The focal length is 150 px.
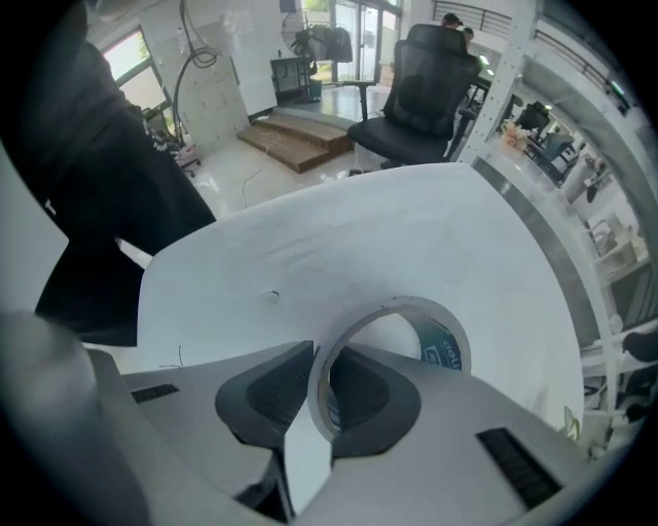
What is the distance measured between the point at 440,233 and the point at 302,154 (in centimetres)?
150.6

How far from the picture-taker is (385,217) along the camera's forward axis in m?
0.17

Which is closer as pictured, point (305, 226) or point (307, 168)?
point (305, 226)

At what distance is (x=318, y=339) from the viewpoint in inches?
4.95

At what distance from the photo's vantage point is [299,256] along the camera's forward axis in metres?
0.15

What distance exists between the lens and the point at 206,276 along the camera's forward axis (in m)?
0.15

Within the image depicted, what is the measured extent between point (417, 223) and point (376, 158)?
5.029ft

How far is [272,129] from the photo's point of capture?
1.57 m

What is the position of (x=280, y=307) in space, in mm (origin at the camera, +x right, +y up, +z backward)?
(-44, -39, -137)

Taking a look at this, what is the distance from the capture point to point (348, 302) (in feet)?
0.45

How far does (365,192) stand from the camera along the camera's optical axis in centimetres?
18.5

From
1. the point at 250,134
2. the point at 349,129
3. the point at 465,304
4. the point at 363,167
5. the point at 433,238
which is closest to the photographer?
the point at 465,304

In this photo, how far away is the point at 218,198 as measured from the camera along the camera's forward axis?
1277 mm

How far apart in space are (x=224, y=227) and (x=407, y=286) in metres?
0.22

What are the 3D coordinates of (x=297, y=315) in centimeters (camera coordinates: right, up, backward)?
(-2.7, -4.5, -13.3)

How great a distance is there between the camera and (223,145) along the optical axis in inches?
69.52

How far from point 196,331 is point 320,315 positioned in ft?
0.44

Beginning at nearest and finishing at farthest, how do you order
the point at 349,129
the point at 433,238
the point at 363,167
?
the point at 433,238, the point at 349,129, the point at 363,167

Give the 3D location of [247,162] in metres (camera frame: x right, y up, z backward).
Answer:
(-0.912, 1.155, -1.459)

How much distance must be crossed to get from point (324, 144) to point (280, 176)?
50.0 centimetres

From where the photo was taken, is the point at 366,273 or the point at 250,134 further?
the point at 250,134

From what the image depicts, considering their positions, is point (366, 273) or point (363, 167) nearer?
point (366, 273)
